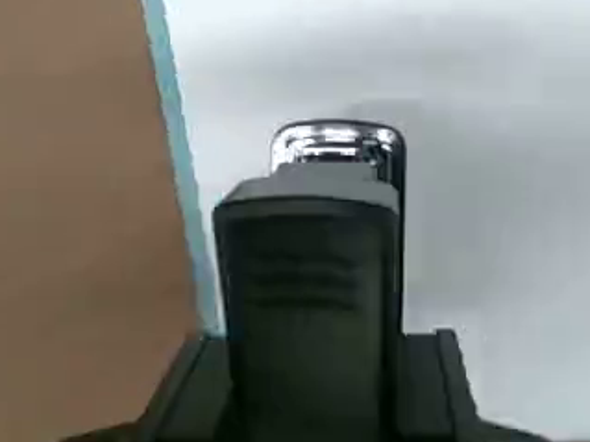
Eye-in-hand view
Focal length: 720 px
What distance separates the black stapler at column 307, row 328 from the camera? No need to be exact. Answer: Approximately 12 cm
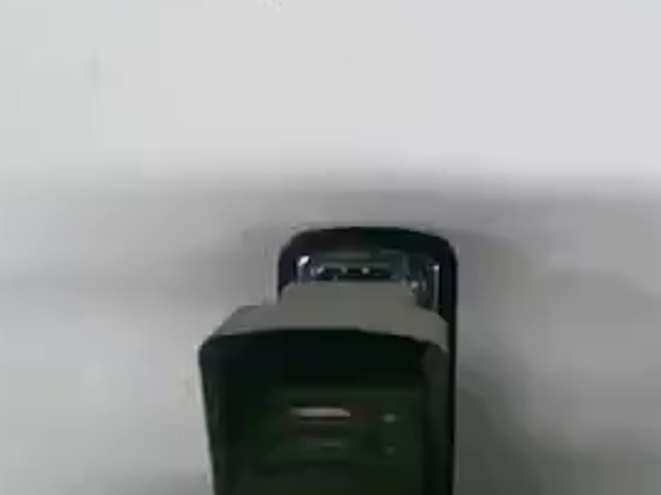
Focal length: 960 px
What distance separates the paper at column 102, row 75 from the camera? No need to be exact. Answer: Approximately 22 cm
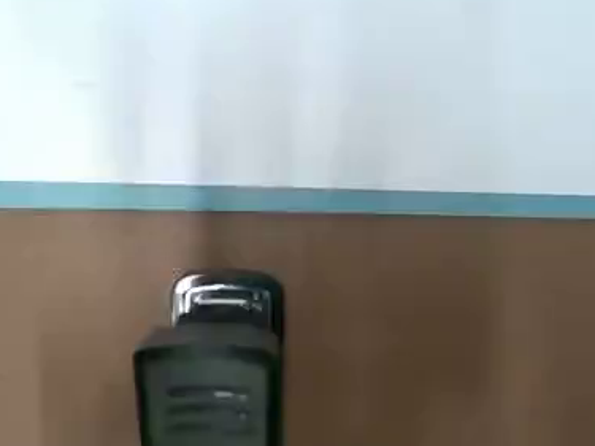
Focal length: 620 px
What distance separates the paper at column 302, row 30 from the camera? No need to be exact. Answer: Approximately 21 cm
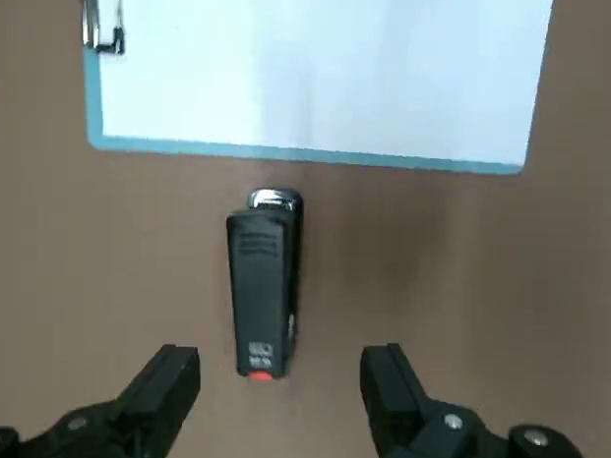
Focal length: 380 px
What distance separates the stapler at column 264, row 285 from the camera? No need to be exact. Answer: Approximately 21 cm
